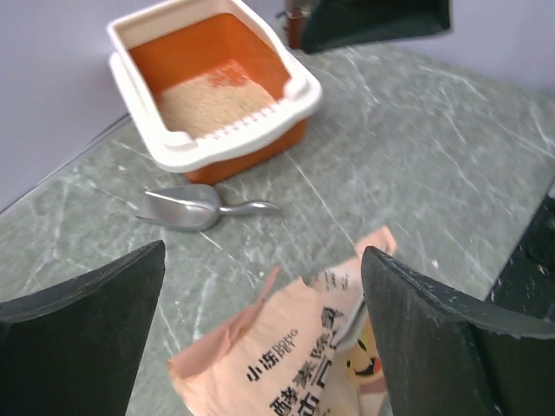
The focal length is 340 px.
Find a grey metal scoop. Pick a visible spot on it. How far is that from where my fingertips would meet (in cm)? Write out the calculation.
Where the fingertips would meet: at (262, 250), depth ~ 14.9 cm
Grey metal scoop: at (187, 207), depth ~ 56.8 cm
Forward = object depth - fingertip depth = 56.8 - 14.9 = 41.9 cm
Right of the fingertips ~ -14.2 cm
Down from the fingertips ~ -2.2 cm
Straight-line distance = sqrt(forward**2 + right**2 + down**2) = sqrt(41.9**2 + (-14.2)**2 + (-2.2)**2) = 44.3 cm
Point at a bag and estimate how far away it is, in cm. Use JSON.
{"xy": [264, 363], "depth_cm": 29.7}
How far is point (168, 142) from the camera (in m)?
0.484
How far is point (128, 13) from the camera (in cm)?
63.7
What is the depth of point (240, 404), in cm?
26.7
